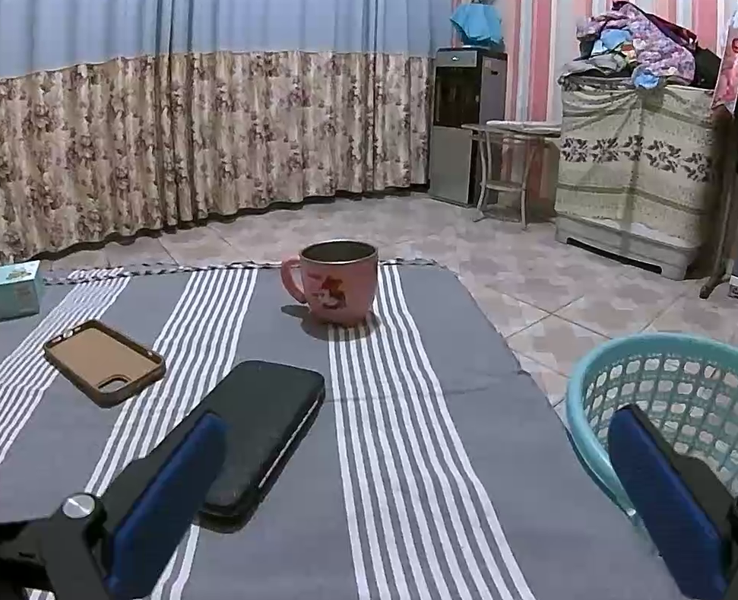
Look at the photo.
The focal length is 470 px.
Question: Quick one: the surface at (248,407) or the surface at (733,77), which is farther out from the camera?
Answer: the surface at (733,77)

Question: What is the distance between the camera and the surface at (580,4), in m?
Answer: approximately 2.13 m

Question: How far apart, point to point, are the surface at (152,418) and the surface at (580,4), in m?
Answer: approximately 2.90 m

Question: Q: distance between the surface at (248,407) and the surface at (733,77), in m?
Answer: approximately 2.01 m

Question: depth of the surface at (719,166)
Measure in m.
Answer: approximately 1.60 m

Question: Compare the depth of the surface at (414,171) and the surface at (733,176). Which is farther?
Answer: the surface at (414,171)

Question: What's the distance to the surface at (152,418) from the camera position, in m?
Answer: approximately 0.33 m

